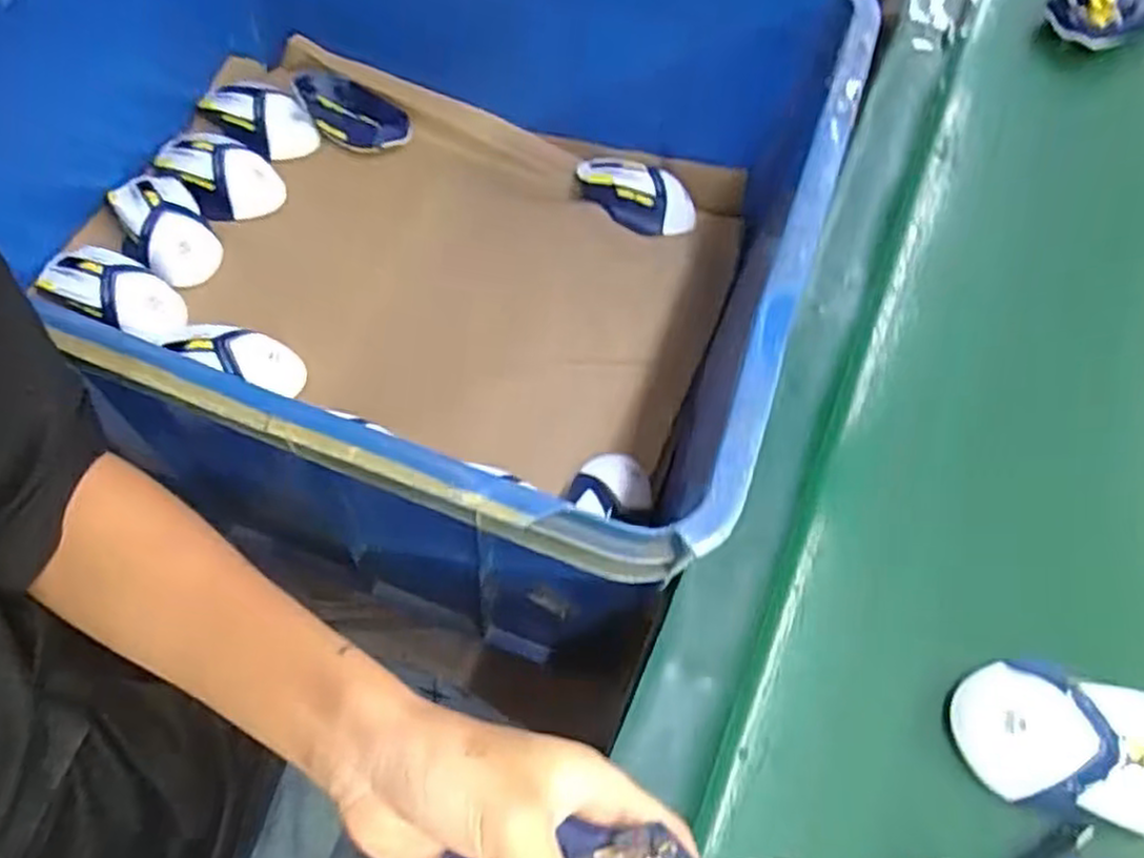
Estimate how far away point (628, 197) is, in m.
0.717
